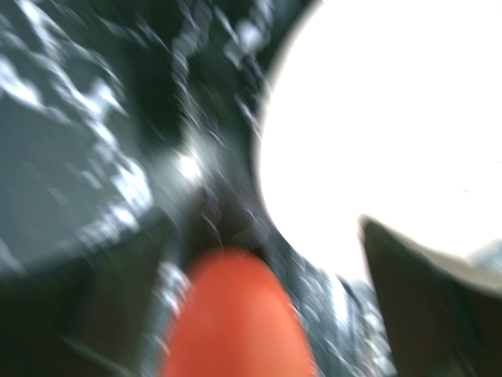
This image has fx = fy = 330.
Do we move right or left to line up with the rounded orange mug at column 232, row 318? To reach the rounded orange mug at column 232, row 318, the hand has to go left.
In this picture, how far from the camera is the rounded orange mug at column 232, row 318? The distance from the camera to the rounded orange mug at column 232, row 318 comes out to 0.16 meters.
